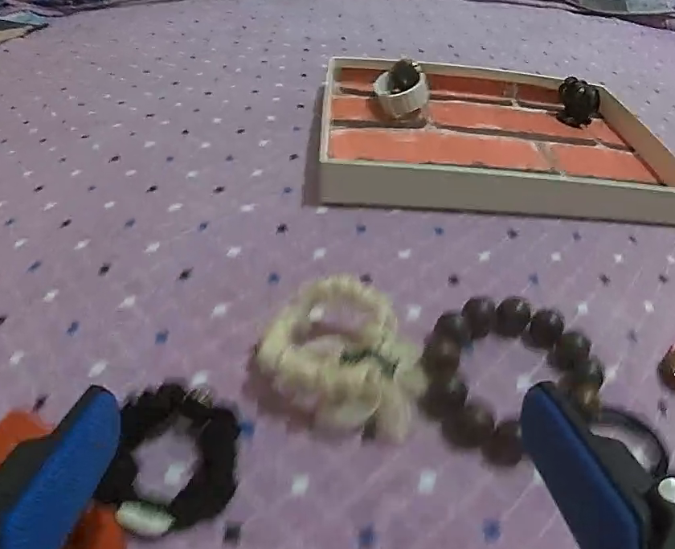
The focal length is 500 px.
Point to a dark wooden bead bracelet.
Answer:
(509,378)

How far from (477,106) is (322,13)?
47.4 cm

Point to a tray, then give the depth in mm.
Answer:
[509,197], 339 mm

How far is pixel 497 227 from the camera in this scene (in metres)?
0.337

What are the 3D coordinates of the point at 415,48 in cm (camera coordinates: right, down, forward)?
(11.3, -31.5, 63.9)

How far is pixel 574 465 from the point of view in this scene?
85mm

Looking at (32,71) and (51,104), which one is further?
(32,71)

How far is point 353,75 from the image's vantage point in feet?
1.682

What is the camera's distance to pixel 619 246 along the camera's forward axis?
325 millimetres

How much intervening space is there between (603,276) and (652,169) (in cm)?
21.1

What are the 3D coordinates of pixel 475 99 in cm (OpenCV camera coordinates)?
(15.5, -19.2, 51.2)

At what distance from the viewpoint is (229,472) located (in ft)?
0.593

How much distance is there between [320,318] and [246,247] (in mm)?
77

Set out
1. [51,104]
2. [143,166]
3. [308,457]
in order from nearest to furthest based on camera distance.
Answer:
[308,457] → [143,166] → [51,104]

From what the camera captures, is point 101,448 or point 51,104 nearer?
point 101,448

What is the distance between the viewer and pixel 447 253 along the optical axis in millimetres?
312

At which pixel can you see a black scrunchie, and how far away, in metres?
[180, 458], 0.197 metres

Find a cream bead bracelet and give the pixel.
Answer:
(337,362)

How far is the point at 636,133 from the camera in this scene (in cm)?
44.2

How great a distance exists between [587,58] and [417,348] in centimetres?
69.6

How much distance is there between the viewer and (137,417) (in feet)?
0.627
